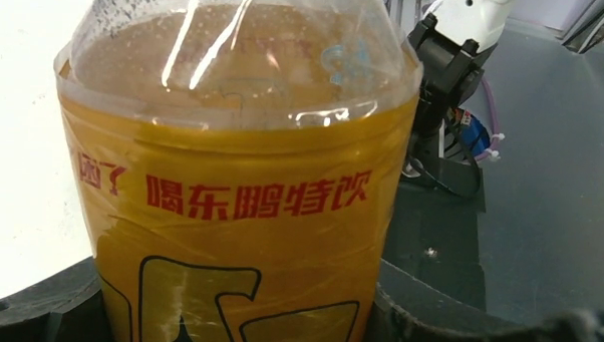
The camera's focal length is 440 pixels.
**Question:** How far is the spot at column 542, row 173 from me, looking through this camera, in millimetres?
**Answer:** I'd say 565 millimetres.

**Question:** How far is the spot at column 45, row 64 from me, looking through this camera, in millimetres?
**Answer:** I'd say 524 millimetres.

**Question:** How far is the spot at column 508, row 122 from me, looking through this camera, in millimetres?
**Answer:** I'd say 607 millimetres.

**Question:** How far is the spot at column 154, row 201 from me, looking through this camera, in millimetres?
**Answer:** I'd say 62 millimetres.

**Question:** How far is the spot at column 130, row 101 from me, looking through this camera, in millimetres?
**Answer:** I'd say 59 millimetres.

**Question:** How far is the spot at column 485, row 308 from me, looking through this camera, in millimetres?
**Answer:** I'd say 443 millimetres.

